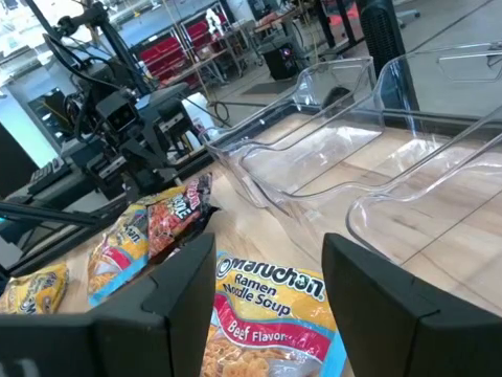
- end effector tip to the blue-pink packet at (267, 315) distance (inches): 5.2
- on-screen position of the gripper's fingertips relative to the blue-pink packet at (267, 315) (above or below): above
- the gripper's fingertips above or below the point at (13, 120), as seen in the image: below
